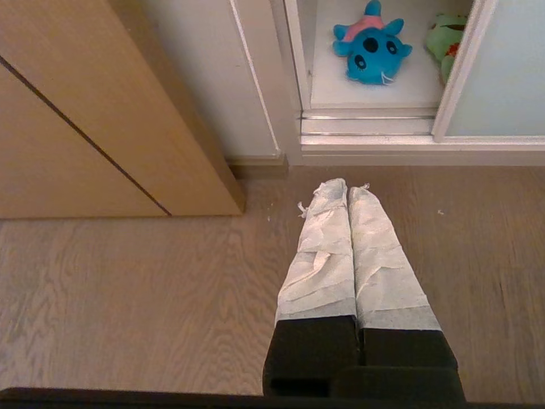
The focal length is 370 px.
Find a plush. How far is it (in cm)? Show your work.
Pixel: (367, 43)
Edges: (347, 65), (403, 26)
Apparent span = sqrt((403 - 347)^2 + (65 - 26)^2) = 68 px
Actual span ≈ 15.6 cm
Distance from the camera = focal length * actual span / apparent span = 370 * 15.6 / 68 = 84.9 cm
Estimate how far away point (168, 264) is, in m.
0.80
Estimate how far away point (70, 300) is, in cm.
78.6
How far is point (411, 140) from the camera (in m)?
0.79
